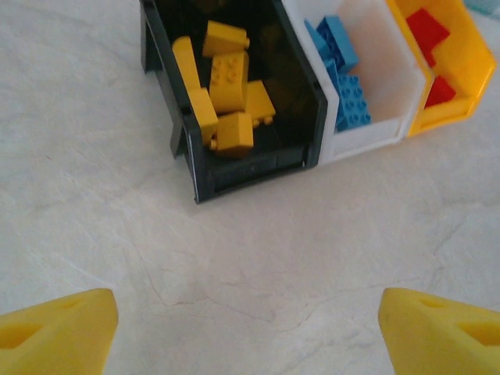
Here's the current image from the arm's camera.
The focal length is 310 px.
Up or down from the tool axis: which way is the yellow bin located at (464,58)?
In the gripper's own frame, the vertical direction toward the yellow bin located at (464,58) is up.
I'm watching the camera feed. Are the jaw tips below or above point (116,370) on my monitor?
In the image, the jaw tips are above point (116,370).
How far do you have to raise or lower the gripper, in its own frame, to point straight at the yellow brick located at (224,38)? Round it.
For the arm to point straight at the yellow brick located at (224,38), its up/down shift in the gripper's own frame is 7 cm up.
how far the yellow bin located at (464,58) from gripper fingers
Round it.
The yellow bin located at (464,58) is located 42 cm from the end effector's fingertips.
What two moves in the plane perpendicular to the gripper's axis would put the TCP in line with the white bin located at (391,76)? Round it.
To line the gripper up with the white bin located at (391,76), it should move 15 cm to the right and 4 cm up.
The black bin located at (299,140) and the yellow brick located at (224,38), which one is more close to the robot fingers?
Of the black bin located at (299,140) and the yellow brick located at (224,38), the manipulator's fingertips sit nearer to the black bin.
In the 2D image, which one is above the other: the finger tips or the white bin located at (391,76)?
The white bin located at (391,76) appears above the finger tips in the 2D image.
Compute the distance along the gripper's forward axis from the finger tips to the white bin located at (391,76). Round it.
To be level with the white bin located at (391,76), the gripper must still advance 27 cm.
